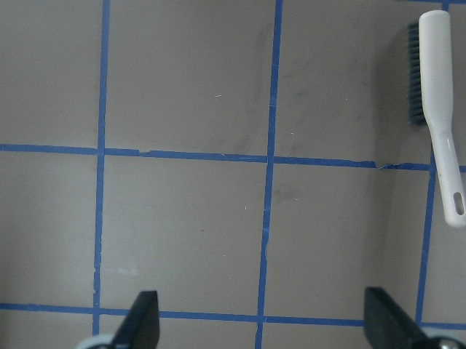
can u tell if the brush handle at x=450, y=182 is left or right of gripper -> Right, judging by the image.
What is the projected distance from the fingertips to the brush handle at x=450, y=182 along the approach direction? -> Something like 26 cm.
